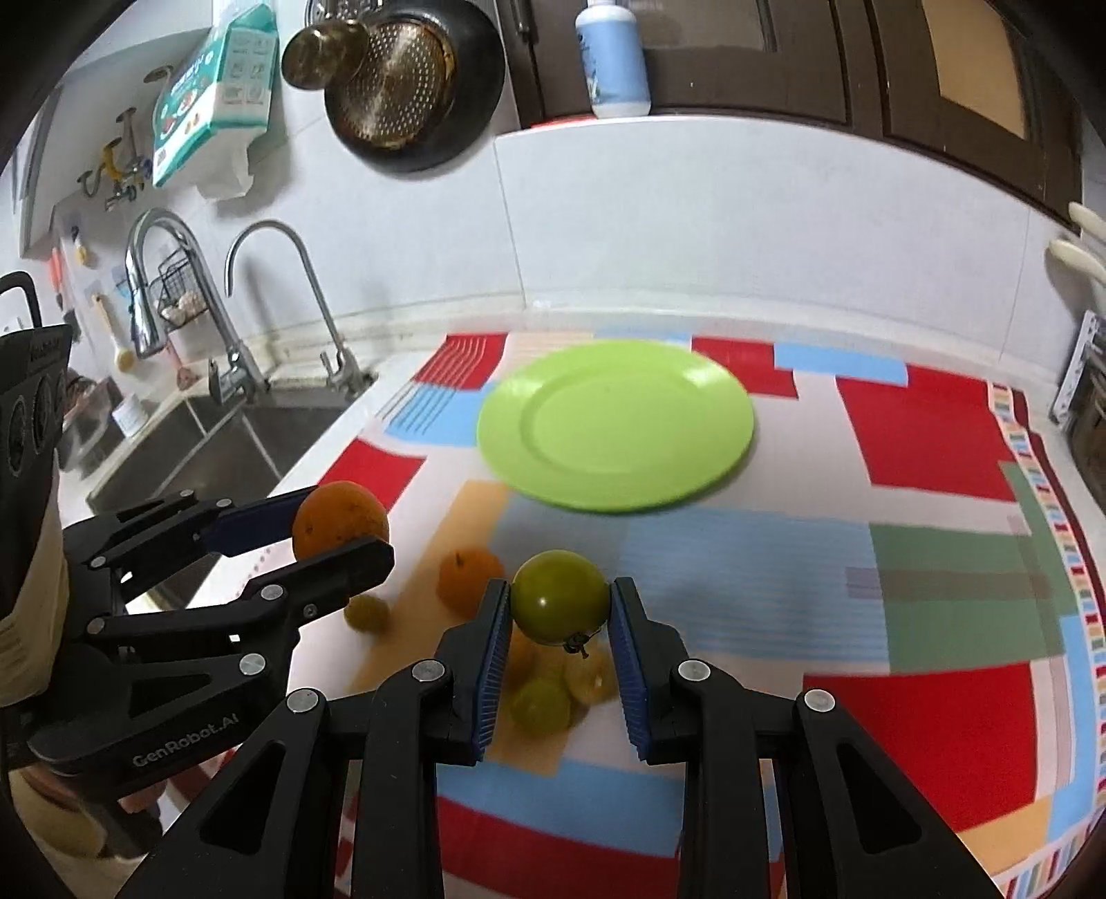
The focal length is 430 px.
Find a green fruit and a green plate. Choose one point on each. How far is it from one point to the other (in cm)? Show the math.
Green fruit: at (558, 594), depth ≈ 10.7 cm
Green plate: at (620, 426), depth ≈ 33.4 cm
Gap in the image plane ≈ 8.5 cm
Depth gap = 33.4 - 10.7 = 22.7 cm
Straight-line distance = sqrt(gap in the image plane^2 + depth gap^2) = sqrt(8.5^2 + 22.7^2) = 24.2 cm
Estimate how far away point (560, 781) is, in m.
0.159
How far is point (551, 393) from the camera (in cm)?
37.7
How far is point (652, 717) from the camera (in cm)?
6.8
